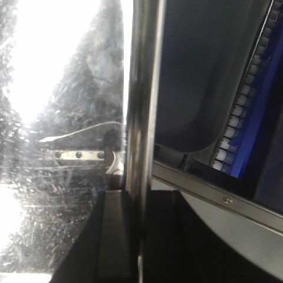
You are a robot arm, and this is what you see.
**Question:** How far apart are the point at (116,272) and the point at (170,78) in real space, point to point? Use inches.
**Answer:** 7.9 in

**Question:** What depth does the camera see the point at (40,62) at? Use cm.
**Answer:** 12.9 cm

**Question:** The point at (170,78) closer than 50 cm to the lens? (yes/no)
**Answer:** yes

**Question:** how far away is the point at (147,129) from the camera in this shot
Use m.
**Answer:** 0.114 m

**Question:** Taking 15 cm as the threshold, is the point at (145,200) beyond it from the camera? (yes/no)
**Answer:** no

